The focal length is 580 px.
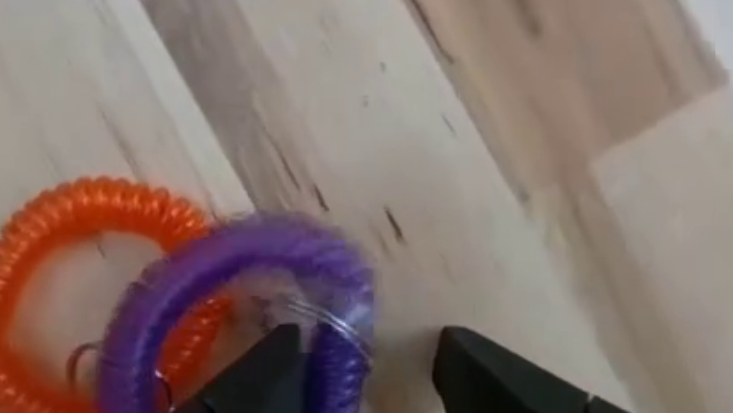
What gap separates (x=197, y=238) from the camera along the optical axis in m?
0.098

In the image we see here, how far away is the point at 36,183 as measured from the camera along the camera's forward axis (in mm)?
97

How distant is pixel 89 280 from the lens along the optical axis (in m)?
0.100

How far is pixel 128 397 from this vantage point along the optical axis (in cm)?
9.2

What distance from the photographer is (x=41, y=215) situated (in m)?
0.096

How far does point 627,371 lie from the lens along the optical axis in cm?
9.8

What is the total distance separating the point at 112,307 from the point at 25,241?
0.74 inches

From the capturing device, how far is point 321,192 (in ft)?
0.318

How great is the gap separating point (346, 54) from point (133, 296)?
55mm

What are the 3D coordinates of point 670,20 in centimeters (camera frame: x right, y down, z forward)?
(5.0, -3.1, 10.1)

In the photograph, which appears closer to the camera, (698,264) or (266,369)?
(266,369)

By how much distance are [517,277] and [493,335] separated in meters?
0.011

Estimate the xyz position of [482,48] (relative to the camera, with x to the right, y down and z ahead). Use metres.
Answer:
(0.019, -0.026, 0.101)

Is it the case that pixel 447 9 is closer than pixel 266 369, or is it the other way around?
pixel 266 369

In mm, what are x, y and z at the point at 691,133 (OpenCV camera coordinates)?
(54, -12, 101)

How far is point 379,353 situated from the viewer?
3.93 inches

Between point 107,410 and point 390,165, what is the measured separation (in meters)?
0.063

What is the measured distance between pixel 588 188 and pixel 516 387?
3.9cm

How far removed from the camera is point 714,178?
0.101 metres
